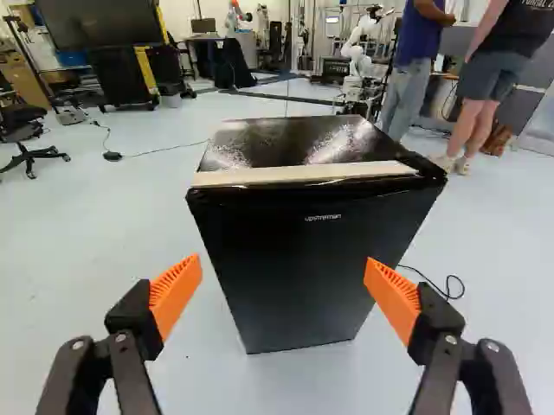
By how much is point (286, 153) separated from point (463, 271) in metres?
1.326

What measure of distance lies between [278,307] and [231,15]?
6677 millimetres

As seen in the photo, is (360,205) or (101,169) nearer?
(360,205)

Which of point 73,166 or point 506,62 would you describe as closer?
point 506,62

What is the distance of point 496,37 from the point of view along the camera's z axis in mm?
1332

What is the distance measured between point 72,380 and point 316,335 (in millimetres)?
857

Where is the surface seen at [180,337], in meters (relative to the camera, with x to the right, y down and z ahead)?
(-0.458, 0.535, 0.908)

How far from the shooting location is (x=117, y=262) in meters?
1.208

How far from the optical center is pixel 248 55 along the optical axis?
6306 millimetres

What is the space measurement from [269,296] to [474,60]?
7.357 feet

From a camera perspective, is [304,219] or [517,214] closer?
[304,219]

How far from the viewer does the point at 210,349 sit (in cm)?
87.3

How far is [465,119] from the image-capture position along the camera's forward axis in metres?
1.745

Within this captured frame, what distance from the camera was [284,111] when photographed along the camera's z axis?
3.663 meters

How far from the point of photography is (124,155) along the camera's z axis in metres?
2.320

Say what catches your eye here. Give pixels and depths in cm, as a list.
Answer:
- pale strip (304,173): 39.4 cm
- black fridge (304,286): 55.4 cm

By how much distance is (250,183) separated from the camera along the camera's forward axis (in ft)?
1.215

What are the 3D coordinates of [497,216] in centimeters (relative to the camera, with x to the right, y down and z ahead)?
(162.4, 0.1, 154.3)
